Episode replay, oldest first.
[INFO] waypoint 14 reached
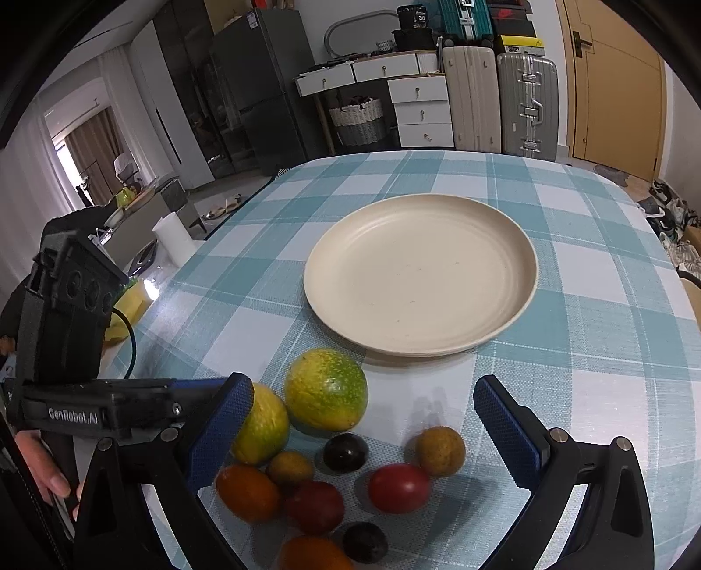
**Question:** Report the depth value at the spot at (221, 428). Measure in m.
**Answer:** 0.075 meters

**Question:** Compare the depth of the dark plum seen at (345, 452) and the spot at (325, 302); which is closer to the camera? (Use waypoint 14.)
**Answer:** The dark plum seen at (345, 452)

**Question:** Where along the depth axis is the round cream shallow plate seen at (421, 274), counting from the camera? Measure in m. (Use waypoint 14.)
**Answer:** 0.231 meters

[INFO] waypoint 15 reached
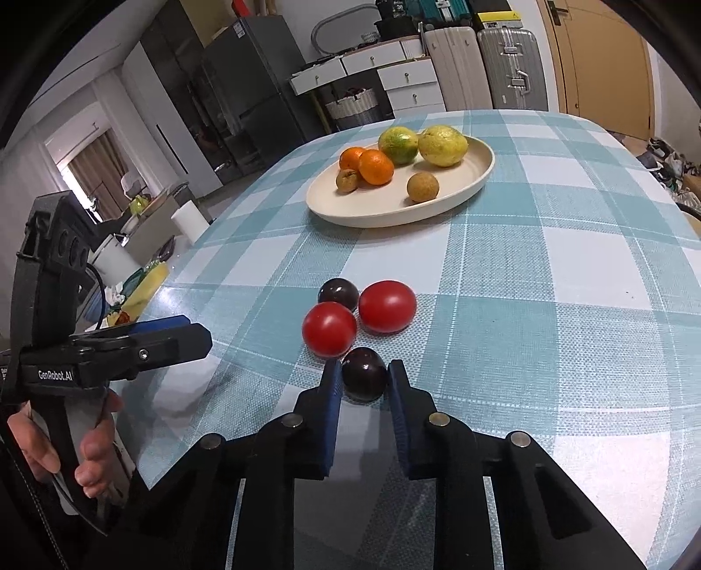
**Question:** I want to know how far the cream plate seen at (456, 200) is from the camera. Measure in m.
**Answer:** 0.186 meters

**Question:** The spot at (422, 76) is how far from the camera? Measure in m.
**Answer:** 1.131 meters

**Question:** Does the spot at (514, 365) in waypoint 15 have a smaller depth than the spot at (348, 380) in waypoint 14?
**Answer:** Yep

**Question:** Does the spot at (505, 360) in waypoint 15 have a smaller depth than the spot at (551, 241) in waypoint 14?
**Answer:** Yep

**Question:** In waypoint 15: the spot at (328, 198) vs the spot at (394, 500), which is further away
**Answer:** The spot at (328, 198)

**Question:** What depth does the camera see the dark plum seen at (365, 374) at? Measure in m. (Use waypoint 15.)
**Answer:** 0.115 meters

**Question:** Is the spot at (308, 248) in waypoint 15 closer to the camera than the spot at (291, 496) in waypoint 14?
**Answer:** Nope

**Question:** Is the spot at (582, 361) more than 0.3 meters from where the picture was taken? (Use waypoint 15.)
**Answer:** Nope

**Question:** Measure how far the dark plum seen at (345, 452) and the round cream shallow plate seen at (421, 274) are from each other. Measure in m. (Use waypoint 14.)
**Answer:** 0.159 meters

